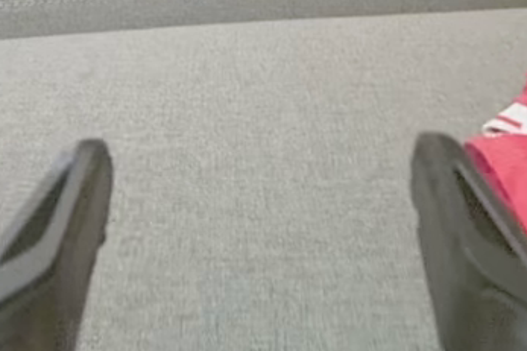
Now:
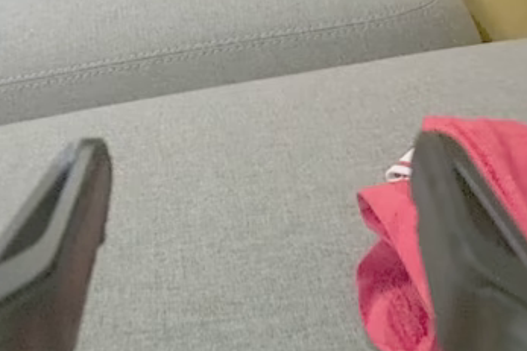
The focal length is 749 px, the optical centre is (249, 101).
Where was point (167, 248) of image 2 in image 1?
[247, 177]
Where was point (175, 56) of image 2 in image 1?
out of view
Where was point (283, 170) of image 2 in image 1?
[369, 112]
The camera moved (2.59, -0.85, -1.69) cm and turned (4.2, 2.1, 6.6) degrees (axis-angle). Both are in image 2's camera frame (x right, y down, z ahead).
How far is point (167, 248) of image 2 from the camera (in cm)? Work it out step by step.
In image 1: (247, 177)
Lens distortion: small
Without the rotation = (247, 177) rotated by (-4.2, -2.1, -6.6) degrees = (231, 234)
Shift in x = 231 - 167 = 64 px
Pixels from centre = 231 - 249 = -18 px
Depth = (focal length * move right - pixels from centre * move ahead) / shift = (749 * 2.59 - (-18) * (-1.69)) / 64 = (1939.91 - 30.42) / 64 = 1909.49 / 64 = 29.8 cm
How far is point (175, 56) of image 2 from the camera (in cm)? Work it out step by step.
In image 1: out of view, so can't triangulate
Depth ~ 58.5 cm
